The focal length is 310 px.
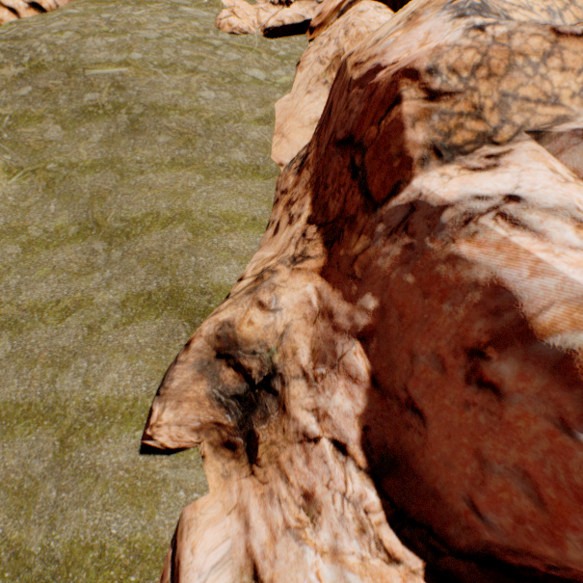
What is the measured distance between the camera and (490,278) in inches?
132

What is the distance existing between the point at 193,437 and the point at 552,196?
26.8ft

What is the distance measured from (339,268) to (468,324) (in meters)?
3.07

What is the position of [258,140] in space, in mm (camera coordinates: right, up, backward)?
(-1387, 6481, -13081)

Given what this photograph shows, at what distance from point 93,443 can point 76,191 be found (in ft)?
30.5

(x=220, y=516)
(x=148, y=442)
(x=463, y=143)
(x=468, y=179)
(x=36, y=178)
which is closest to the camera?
(x=468, y=179)

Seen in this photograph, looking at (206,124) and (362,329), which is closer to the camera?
(362,329)

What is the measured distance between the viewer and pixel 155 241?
10.3 m

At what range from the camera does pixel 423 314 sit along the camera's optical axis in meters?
4.14

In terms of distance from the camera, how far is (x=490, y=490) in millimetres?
3363

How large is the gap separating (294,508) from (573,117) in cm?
727

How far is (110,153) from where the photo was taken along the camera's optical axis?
41.7ft

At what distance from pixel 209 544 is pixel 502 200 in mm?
7563

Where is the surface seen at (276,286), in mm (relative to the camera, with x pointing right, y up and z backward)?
(-366, 124, -7491)

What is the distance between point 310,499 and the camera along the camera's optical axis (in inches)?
211

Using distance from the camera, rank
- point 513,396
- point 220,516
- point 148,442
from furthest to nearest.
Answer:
point 148,442, point 220,516, point 513,396

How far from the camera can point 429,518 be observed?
406cm

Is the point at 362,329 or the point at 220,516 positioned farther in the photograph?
the point at 220,516

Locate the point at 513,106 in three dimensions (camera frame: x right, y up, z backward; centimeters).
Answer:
(304, 254, -412)

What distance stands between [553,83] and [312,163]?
5.59 metres

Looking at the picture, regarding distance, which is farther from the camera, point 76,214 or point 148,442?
point 76,214

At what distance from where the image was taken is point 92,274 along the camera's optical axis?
10.4 meters

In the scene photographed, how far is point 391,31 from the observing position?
6.32m
